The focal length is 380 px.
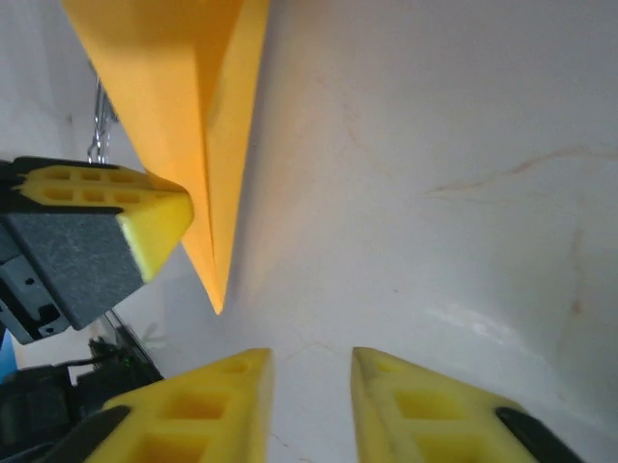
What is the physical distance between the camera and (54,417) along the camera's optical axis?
355mm

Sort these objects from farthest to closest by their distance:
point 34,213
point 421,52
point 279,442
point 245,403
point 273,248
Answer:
point 279,442
point 273,248
point 34,213
point 421,52
point 245,403

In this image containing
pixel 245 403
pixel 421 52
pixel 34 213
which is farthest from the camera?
pixel 34 213

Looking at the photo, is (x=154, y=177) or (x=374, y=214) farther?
(x=154, y=177)

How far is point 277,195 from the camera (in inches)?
6.78

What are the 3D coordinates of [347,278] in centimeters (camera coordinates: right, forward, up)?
(1.5, 14.5, -1.8)

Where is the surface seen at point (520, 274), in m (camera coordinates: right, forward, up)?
(0.053, 0.094, -0.011)

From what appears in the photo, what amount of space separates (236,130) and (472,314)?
0.349 feet

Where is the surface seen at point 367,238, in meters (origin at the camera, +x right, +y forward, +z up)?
(0.021, 0.133, -0.003)

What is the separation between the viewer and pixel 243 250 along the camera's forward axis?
0.676 feet

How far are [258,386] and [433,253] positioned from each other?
6.6cm

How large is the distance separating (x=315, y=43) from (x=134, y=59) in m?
0.063

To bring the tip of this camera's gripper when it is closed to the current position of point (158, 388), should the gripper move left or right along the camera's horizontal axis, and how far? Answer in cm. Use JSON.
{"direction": "left", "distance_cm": 2.9}

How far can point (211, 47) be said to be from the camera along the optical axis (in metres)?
0.126

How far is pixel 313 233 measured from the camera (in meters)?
0.156

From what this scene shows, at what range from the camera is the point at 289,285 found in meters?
0.176

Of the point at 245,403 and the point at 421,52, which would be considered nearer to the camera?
the point at 245,403

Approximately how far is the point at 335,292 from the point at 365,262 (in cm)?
2.2

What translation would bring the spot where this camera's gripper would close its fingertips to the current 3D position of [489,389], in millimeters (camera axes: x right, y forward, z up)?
(50, 12, -11)

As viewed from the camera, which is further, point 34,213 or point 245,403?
point 34,213

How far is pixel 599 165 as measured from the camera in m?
0.078

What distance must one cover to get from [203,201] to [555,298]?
127mm

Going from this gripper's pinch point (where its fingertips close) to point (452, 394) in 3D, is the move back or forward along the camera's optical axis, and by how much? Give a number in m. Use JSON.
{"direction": "back", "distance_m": 0.025}

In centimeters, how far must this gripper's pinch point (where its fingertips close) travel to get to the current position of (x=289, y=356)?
9.8

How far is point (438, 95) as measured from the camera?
0.103m

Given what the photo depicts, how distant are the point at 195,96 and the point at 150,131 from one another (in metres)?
0.025

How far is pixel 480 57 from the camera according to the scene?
0.093 metres
